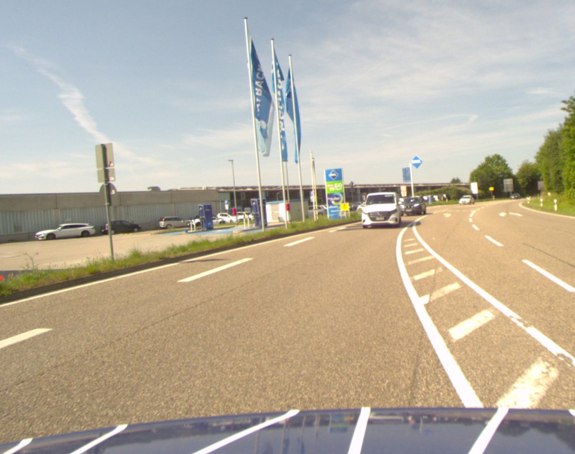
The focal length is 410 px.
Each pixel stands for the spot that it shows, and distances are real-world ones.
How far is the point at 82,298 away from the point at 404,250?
8.30 meters

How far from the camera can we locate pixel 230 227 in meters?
38.8

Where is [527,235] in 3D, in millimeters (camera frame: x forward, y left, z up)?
(14651, -9595, -372)

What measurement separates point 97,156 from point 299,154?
1365cm

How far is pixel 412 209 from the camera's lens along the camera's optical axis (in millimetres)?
32092

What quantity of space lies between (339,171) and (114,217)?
30.5m

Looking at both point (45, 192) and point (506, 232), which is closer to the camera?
point (506, 232)

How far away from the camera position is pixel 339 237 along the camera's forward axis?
57.9 feet

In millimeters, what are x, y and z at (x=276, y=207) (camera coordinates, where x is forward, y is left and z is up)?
(38412, 545, 1878)

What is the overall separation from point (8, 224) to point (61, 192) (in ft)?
16.9

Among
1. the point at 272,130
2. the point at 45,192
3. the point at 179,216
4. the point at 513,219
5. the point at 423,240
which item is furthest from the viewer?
the point at 179,216

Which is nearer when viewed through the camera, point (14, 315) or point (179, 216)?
point (14, 315)

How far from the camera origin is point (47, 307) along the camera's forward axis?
797cm

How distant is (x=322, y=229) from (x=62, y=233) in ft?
104

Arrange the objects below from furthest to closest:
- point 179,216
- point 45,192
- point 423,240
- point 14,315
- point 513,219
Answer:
point 179,216 → point 45,192 → point 513,219 → point 423,240 → point 14,315

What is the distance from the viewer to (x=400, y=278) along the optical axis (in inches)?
322

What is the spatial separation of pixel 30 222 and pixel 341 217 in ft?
105

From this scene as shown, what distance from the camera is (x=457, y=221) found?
24.3m

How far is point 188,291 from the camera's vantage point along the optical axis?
27.7ft

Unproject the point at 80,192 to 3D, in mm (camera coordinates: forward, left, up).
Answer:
(47588, 20756, 3734)

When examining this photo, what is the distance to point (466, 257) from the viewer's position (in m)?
10.2

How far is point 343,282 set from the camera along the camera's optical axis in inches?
321

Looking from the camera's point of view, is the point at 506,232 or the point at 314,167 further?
the point at 314,167
